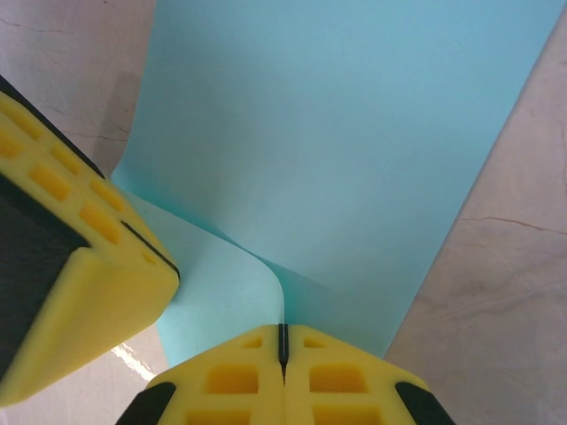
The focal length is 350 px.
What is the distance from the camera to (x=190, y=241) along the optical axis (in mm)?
101

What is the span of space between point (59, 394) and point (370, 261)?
0.128m

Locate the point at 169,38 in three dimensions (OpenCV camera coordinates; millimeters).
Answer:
(-32, -52, 102)

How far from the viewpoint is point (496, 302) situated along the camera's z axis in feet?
0.250

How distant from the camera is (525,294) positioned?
2.92 inches

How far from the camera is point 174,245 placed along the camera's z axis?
0.336ft

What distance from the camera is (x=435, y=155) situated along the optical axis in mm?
79

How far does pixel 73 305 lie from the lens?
0.060 meters

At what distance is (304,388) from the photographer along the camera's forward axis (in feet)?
0.200

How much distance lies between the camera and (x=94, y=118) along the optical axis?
0.115 metres

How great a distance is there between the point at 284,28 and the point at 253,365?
0.081m

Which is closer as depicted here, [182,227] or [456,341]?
[456,341]

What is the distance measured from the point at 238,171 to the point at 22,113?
5.2cm

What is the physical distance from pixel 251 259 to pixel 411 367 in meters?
0.049

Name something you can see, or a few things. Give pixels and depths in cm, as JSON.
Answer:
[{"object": "paper", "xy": [354, 133], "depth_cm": 8.5}]

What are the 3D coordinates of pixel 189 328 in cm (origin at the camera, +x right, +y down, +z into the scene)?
(-2.7, 3.4, 10.3)

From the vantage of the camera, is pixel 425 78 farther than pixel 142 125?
No
